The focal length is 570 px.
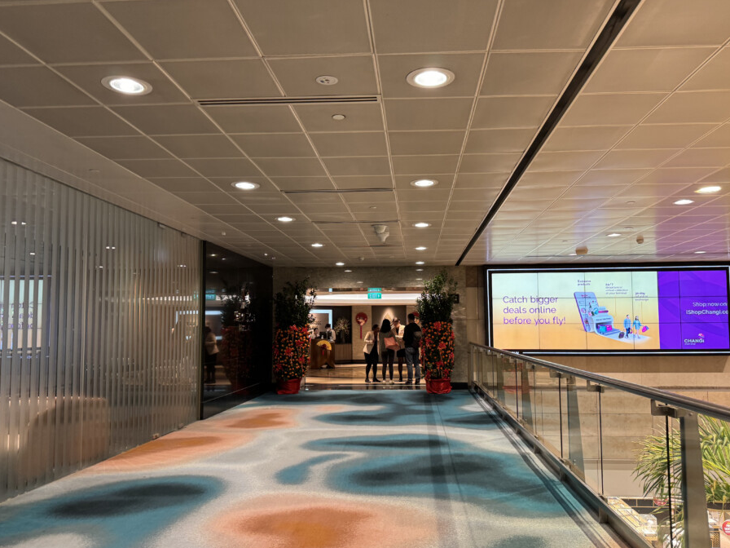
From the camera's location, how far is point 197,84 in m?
3.41

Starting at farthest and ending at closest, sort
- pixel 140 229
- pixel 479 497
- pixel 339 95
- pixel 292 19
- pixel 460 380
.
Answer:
pixel 460 380
pixel 140 229
pixel 479 497
pixel 339 95
pixel 292 19

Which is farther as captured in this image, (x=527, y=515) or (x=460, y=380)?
(x=460, y=380)

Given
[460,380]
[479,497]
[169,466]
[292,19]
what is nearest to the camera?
[292,19]

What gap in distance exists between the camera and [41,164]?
16.0 ft

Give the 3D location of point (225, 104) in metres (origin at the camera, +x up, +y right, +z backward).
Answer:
(1.08, -0.89, -3.71)

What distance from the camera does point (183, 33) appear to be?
2.84 metres

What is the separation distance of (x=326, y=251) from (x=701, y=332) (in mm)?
8430

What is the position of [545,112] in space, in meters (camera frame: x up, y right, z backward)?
(1.09, 1.22, -3.89)

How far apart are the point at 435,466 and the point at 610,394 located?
233 centimetres

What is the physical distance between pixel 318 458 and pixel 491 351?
14.0ft

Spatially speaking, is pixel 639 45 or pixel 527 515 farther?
pixel 527 515

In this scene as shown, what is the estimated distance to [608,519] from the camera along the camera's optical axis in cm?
398

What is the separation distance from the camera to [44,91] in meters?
3.47

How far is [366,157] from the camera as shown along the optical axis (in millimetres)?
4894

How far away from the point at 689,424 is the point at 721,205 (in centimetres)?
501

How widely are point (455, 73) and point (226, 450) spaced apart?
501 cm

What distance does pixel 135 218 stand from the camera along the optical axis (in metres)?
6.96

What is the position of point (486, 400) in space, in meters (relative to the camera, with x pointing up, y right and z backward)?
(-2.27, 2.18, -10.20)

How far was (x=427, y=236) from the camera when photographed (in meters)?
8.93

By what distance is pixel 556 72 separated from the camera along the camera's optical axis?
3.26 m

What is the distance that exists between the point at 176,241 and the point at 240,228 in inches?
36.0

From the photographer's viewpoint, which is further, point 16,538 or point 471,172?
point 471,172
